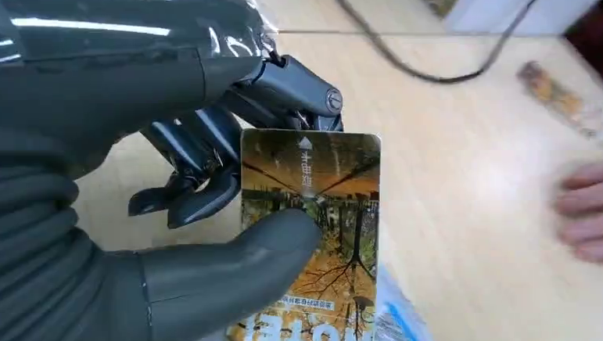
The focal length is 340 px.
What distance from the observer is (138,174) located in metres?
0.193

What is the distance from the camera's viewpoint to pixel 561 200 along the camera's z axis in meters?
0.258

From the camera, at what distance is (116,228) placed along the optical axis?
174 mm

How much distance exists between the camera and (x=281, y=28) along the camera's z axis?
27.1cm

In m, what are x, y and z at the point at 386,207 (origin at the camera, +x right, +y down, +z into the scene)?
(0.053, 0.023, 0.206)

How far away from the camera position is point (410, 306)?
0.175m

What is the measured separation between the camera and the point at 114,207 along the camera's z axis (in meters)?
0.180

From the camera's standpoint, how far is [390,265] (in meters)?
0.185

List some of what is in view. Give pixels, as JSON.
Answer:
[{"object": "sensor", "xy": [394, 332]}, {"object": "card", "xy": [321, 223]}]

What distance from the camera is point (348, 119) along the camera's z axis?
9.56 inches
